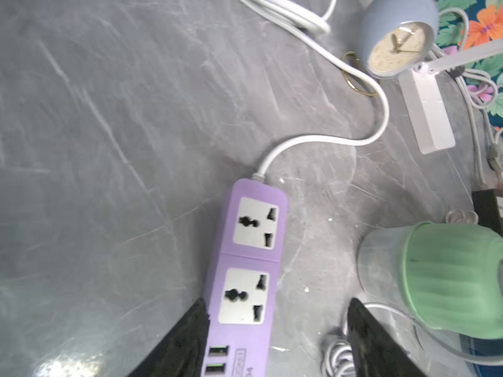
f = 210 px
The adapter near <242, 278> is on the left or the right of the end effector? left
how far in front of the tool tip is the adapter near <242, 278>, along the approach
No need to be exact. 5 cm
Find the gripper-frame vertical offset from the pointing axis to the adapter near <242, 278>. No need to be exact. down 3 cm
